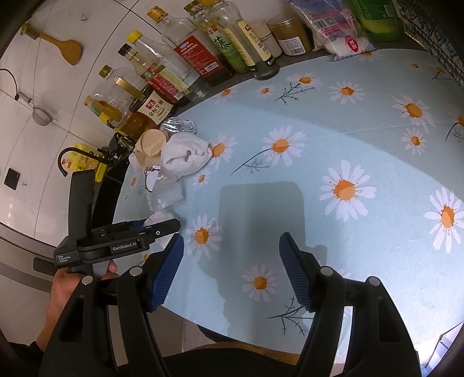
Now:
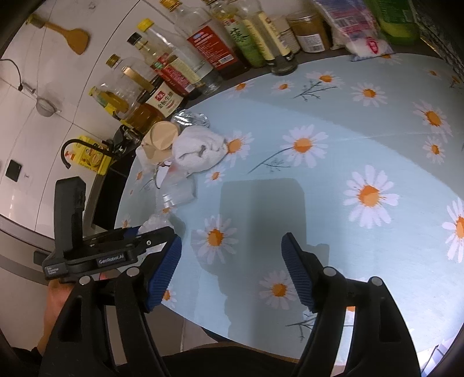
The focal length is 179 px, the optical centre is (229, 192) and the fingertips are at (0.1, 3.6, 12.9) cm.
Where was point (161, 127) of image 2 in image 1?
[150, 135]
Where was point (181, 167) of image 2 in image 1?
[169, 171]
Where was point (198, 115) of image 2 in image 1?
[185, 122]
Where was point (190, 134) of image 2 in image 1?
[177, 140]
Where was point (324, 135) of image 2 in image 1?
[301, 135]
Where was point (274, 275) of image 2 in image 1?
[255, 269]
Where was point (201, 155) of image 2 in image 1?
[187, 160]
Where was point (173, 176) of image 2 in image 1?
[163, 180]
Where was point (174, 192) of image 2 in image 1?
[166, 195]
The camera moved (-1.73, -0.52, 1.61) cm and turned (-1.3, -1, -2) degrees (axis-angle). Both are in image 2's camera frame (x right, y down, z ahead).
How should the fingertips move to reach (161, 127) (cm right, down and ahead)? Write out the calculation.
In image 1: (150, 135)
Lens distortion: too large to triangulate
Depth by eye ≈ 25.9 cm
Right of the camera ≈ -11.1 cm
Down from the camera ≈ -10.4 cm
From the fingertips = (right, down, depth) - fingertips = (-11.1, -10.4, 25.9) - (0.1, 3.6, 12.9) = (-11.2, -14.0, 13.0) cm
Between the fingers? no
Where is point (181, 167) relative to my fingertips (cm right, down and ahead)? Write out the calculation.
In image 1: (169, 171)
Lens distortion: small
Without the rotation = (169, 171) rotated by (1.3, 1, 2) degrees = (173, 165)
Disparity in x = 173 - 181 = -8 px, too small to triangulate
Depth by eye ≈ 23.3 cm
Right of the camera ≈ -6.5 cm
Down from the camera ≈ -3.4 cm
From the fingertips = (right, down, depth) - fingertips = (-6.5, -3.4, 23.3) - (0.1, 3.6, 12.9) = (-6.6, -7.0, 10.4) cm
Between the fingers? no
